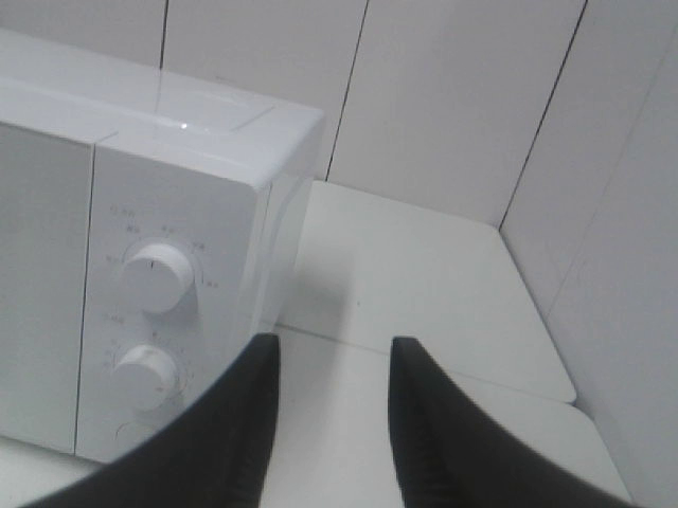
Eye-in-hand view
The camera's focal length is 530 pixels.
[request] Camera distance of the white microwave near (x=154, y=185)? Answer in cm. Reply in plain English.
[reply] It's about 28.6 cm away.
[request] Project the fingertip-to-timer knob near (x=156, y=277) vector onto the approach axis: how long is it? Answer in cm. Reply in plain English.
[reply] 17.0 cm more.
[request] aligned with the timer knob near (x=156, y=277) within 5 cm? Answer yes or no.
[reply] No.
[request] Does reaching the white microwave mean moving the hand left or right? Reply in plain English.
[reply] The white microwave? left.
